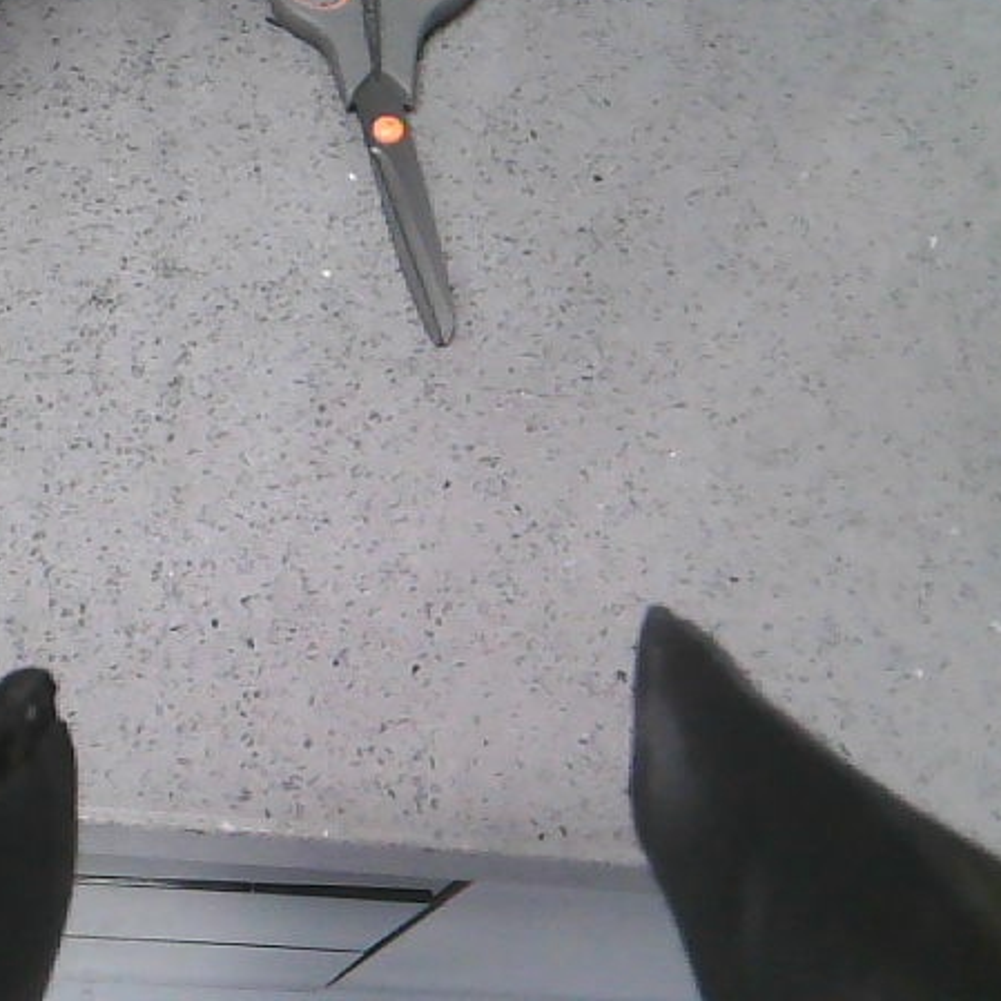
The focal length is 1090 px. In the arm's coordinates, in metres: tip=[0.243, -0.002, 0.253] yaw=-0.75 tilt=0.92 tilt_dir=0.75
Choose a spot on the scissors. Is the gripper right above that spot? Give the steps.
Scissors: pixel (373, 32)
Spot straight below the gripper: (305, 942)
Error right in the picture ≈ 0.020 m
Error up in the picture ≈ 0.285 m
Picture right, in the arm's axes = (cos(yaw), sin(yaw)) = (cos(-0.75), sin(-0.75)) = (0.732, -0.682)
Picture up, in the arm's axes = (-sin(yaw), cos(yaw)) = (0.682, 0.732)
Move = error right · picture right + error up · picture up = 0.020 · (0.732, -0.682) + 0.285 · (0.682, 0.732) = (0.209, 0.195) m
Goal = tip + move = (0.243, -0.002) + (0.209, 0.195) = (0.452, 0.193) m
Distance to move = √(0.209² + 0.195²) = 0.286 m
Lined up (within 0.02 m)? 0.286 ≥ 0.02, so no
